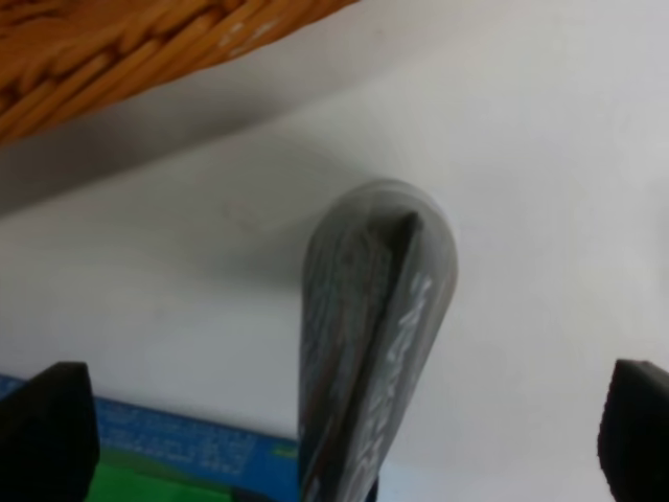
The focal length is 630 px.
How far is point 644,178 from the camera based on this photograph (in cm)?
21.2

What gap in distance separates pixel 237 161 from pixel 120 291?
0.234 feet

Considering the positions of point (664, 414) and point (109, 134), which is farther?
point (109, 134)

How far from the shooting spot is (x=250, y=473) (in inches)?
8.96

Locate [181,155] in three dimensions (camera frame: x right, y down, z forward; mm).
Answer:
(-56, -37, 233)

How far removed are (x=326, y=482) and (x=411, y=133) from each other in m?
0.137

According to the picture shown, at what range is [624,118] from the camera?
0.209 metres

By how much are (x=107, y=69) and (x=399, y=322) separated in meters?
0.084

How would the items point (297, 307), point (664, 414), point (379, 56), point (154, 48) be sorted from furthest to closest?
1. point (297, 307)
2. point (379, 56)
3. point (154, 48)
4. point (664, 414)

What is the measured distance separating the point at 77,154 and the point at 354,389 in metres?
0.175

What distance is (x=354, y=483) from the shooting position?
0.118 metres

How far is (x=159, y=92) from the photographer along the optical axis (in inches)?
9.00

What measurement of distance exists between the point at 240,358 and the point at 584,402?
0.130 m

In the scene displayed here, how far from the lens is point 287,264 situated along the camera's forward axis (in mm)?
237

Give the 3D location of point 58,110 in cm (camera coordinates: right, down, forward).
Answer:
(-6.1, -3.2, 14.0)

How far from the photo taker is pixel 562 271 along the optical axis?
22.3cm

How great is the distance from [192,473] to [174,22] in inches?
6.09

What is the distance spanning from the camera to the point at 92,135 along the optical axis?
0.236 m

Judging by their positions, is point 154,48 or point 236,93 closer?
point 154,48

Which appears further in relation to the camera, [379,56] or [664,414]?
[379,56]

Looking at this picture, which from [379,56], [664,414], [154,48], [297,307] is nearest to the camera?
[664,414]

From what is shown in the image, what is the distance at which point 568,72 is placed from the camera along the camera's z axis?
0.208 m

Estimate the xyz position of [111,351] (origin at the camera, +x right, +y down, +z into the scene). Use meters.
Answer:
(-0.089, 0.039, 0.256)
